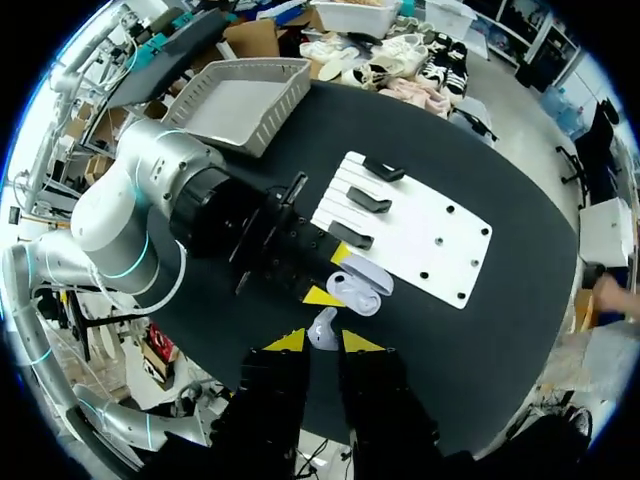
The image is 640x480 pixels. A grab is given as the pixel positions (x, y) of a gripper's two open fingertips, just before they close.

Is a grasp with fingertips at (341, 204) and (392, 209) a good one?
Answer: Yes

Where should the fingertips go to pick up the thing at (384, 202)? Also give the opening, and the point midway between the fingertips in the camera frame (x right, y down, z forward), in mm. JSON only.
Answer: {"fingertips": [[362, 215], [372, 192]], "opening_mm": 42, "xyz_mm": [67, -74, 320]}

